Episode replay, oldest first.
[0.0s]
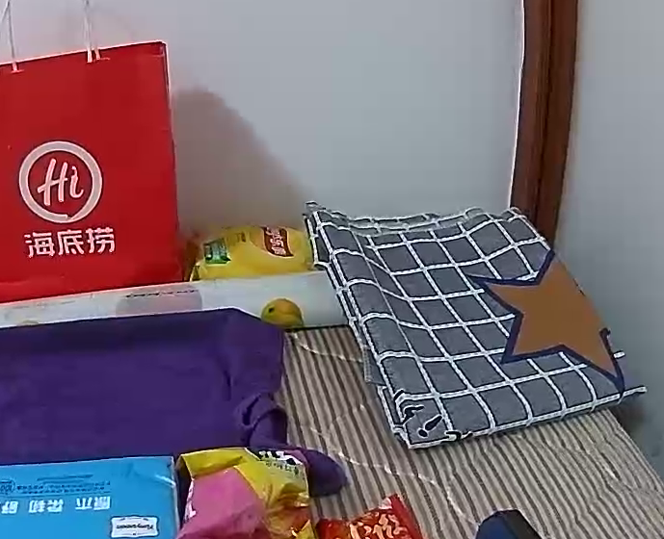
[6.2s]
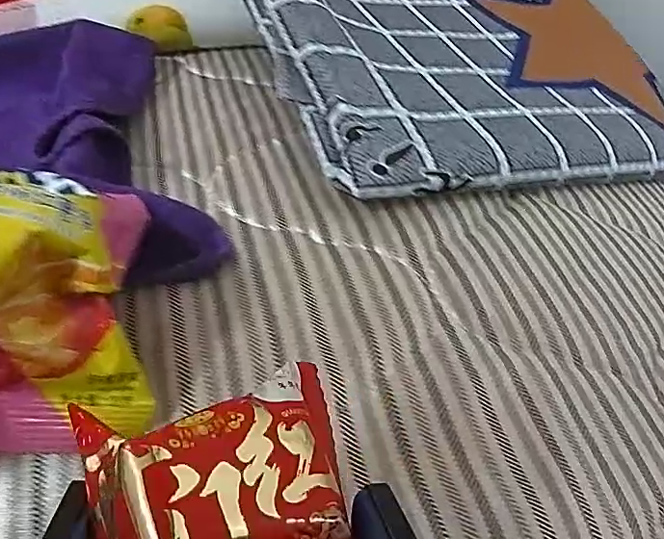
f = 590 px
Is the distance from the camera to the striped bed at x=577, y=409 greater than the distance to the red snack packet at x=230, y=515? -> yes
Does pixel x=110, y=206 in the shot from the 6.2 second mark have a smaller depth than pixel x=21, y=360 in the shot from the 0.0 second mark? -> yes
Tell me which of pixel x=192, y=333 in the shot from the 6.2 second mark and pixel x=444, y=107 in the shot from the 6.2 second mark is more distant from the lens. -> pixel x=444, y=107 in the shot from the 6.2 second mark
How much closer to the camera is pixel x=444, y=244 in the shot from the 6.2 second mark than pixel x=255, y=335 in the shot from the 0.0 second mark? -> 28.0 centimetres
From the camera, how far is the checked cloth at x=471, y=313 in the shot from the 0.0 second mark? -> approx. 57.4 centimetres
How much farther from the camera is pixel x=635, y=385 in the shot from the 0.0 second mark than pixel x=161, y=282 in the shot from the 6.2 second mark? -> 30.0 centimetres
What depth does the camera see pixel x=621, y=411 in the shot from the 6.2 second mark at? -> approx. 19.3 centimetres
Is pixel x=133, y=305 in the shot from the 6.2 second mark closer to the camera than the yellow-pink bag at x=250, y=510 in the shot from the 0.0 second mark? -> yes
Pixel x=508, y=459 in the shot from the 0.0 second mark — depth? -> approx. 44.0 centimetres
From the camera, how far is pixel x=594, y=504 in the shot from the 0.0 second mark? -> approx. 40.2 centimetres
